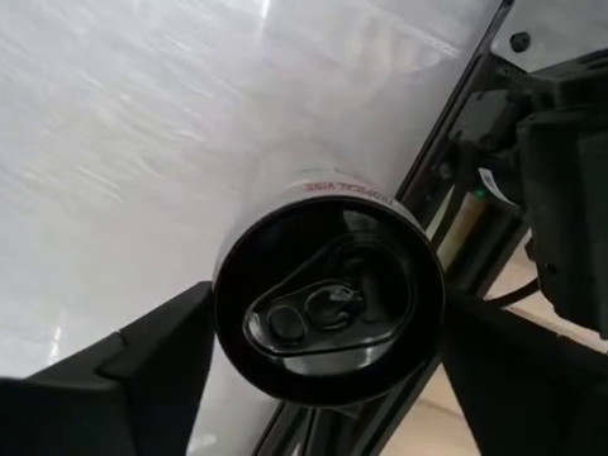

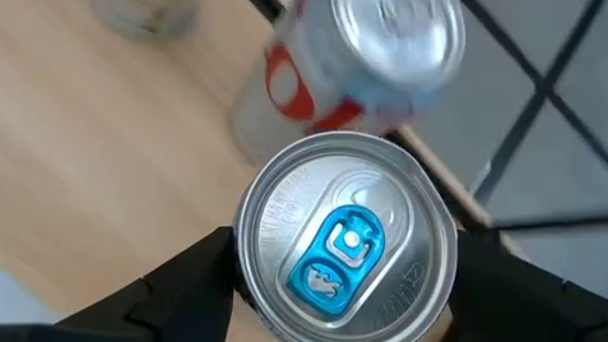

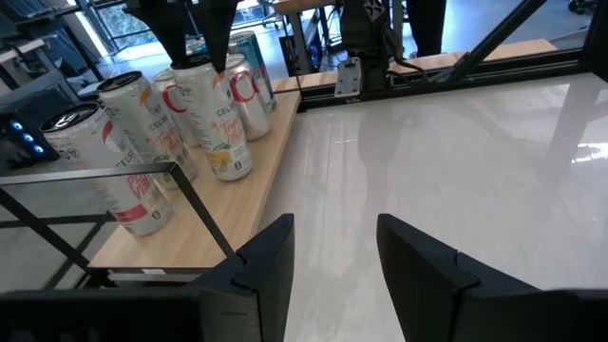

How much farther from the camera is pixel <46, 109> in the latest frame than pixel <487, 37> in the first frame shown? 251.0 centimetres
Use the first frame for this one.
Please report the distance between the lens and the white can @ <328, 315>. 9.8 centimetres
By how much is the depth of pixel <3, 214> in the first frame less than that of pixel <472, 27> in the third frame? 237.6 centimetres
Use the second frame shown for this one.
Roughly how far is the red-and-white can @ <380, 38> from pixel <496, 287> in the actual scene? 9.0 centimetres
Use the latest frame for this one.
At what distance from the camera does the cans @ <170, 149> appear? 40.3 centimetres
